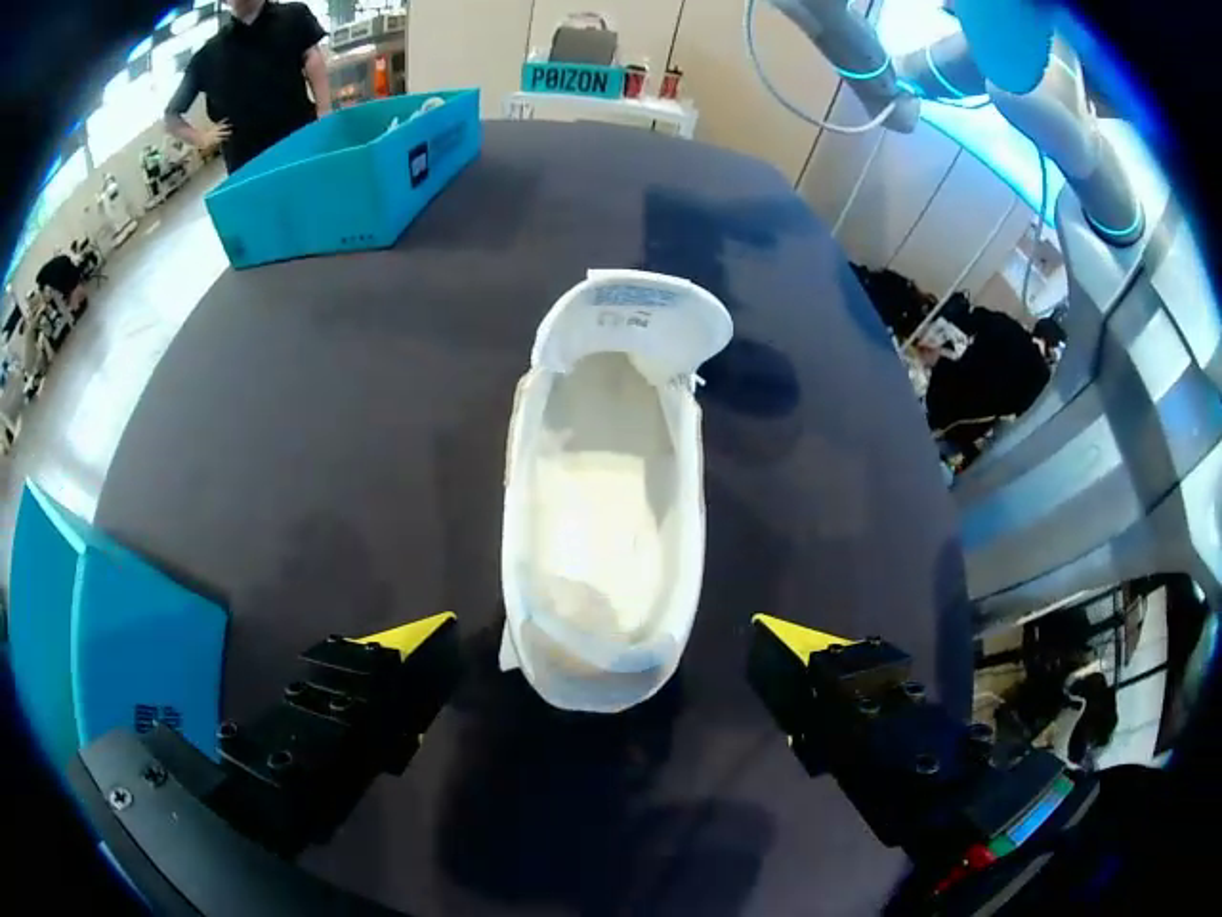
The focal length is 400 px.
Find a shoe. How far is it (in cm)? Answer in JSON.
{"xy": [606, 516], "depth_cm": 24.7}
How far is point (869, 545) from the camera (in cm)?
27.9
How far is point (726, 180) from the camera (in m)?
0.593
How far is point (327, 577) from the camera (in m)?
0.211
